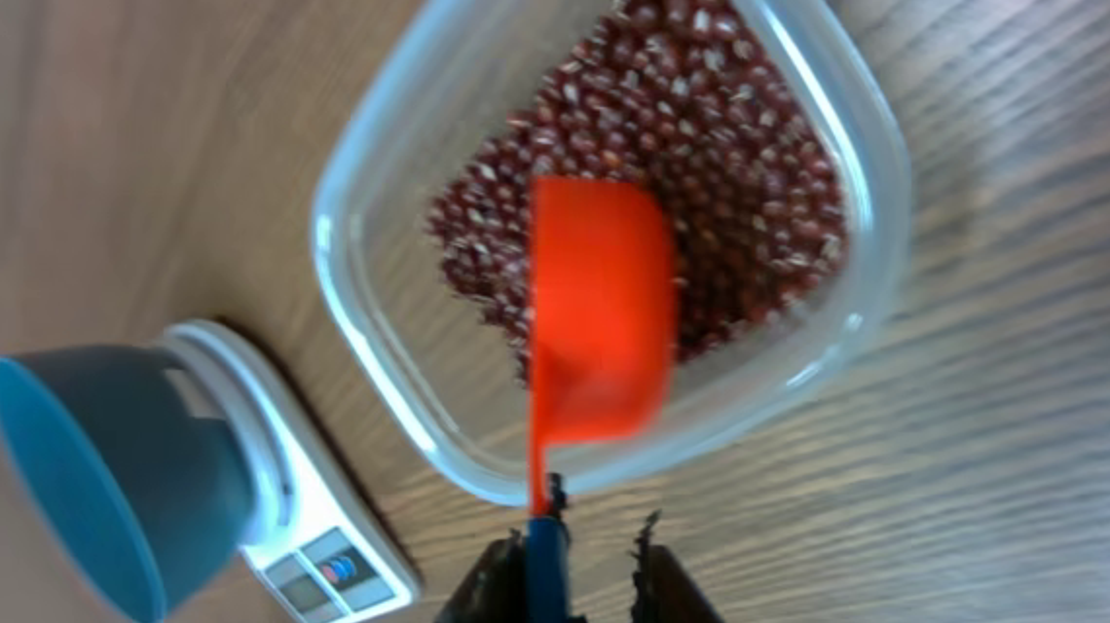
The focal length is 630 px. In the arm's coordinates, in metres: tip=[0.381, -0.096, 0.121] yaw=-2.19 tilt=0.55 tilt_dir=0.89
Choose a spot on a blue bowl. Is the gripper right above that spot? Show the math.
Blue bowl: at (125, 454)
Where the gripper would land: (728, 419)
Gap right in the image ~ -0.281 m
Gap up in the image ~ -0.095 m
Image right, in the arm's axes = (cos(yaw), sin(yaw)) = (cos(-2.19), sin(-2.19)) = (-0.580, -0.814)
Image up, in the arm's axes = (-sin(yaw), cos(yaw)) = (0.814, -0.580)
Move = gap right * image right + gap up * image up = -0.281 * (-0.580, -0.814) + (-0.095) * (0.814, -0.580) = (0.086, 0.284) m
Target = tip + move = (0.381, -0.096) + (0.086, 0.284) = (0.467, 0.188) m
Distance to move = sqrt(0.086**2 + 0.284**2) = 0.297 m
Lined up (within 0.02 m)? 0.297 >= 0.02, so no
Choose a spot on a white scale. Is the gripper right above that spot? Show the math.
White scale: at (324, 559)
Where the gripper would land: (728, 419)
Gap right in the image ~ -0.266 m
Gap up in the image ~ -0.207 m
Image right, in the arm's axes = (cos(yaw), sin(yaw)) = (cos(-2.19), sin(-2.19)) = (-0.580, -0.814)
Image up, in the arm's axes = (-sin(yaw), cos(yaw)) = (0.814, -0.580)
Move = gap right * image right + gap up * image up = -0.266 * (-0.580, -0.814) + (-0.207) * (0.814, -0.580) = (-0.014, 0.337) m
Target = tip + move = (0.381, -0.096) + (-0.014, 0.337) = (0.367, 0.241) m
Distance to move = sqrt((-0.014)**2 + 0.337**2) = 0.337 m
Lined up (within 0.02 m)? 0.337 >= 0.02, so no
